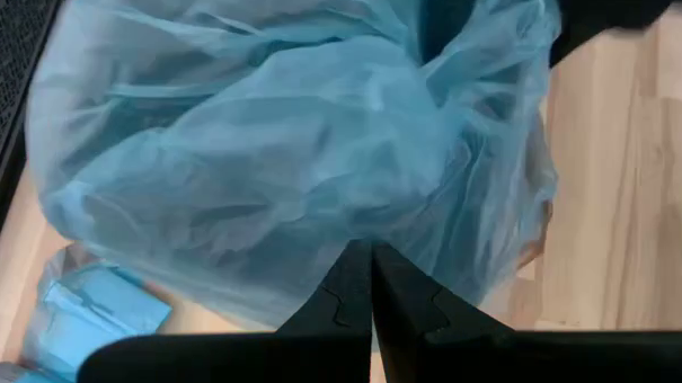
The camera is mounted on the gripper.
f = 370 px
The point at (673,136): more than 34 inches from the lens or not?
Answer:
No
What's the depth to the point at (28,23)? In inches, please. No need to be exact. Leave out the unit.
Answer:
28
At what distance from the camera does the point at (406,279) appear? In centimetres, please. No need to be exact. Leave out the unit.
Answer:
8
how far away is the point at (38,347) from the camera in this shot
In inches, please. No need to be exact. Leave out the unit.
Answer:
14
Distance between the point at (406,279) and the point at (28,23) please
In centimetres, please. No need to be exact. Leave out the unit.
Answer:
98
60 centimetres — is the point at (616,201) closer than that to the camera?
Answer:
Yes
